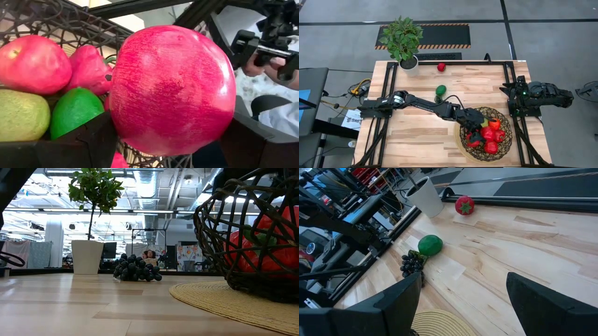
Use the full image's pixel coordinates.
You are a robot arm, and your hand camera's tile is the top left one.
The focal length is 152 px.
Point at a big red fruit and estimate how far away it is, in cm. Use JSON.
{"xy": [172, 88], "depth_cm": 7.1}
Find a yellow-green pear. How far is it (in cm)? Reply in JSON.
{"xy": [21, 114], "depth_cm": 14.1}
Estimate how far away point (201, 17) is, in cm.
32.8
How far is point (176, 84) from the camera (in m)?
0.071
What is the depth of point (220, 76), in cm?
7.4
